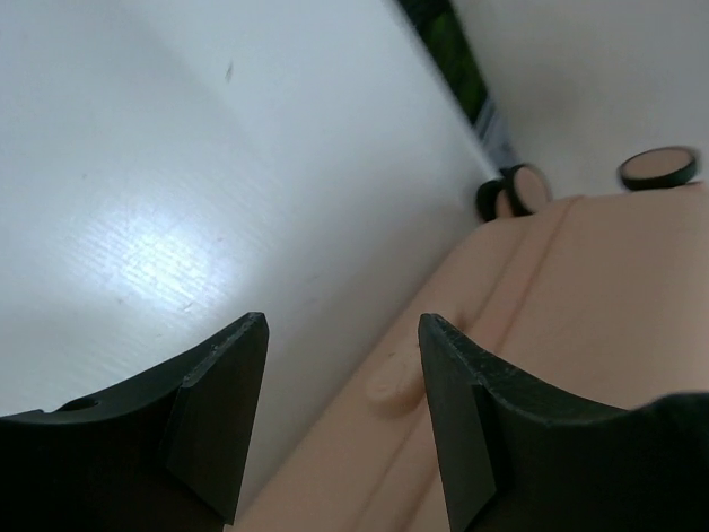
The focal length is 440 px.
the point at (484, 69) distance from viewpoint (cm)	43.4
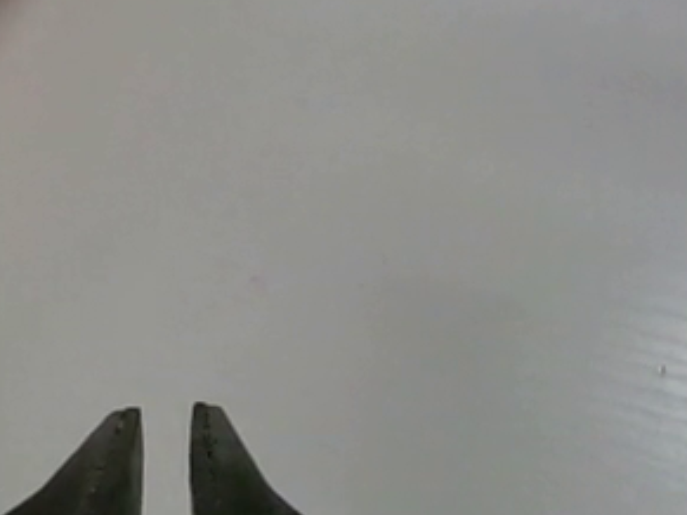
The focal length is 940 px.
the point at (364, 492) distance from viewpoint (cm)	28.2
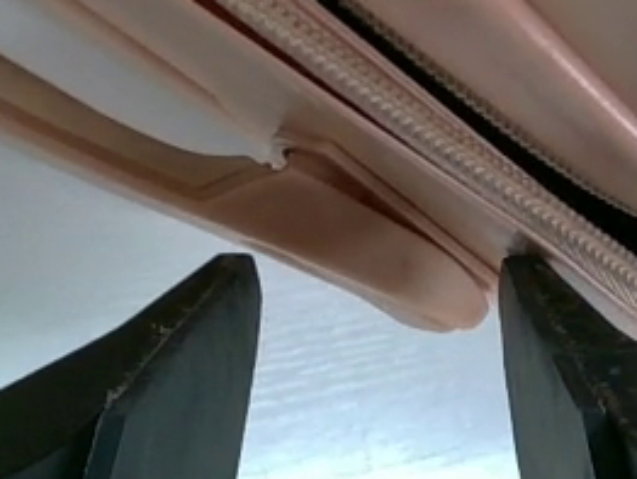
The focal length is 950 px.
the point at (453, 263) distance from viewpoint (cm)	16.4
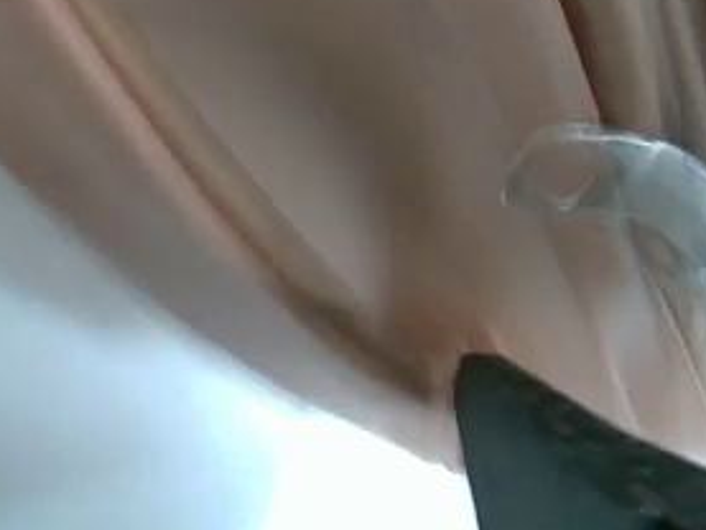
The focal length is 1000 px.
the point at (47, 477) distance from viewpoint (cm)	18.5
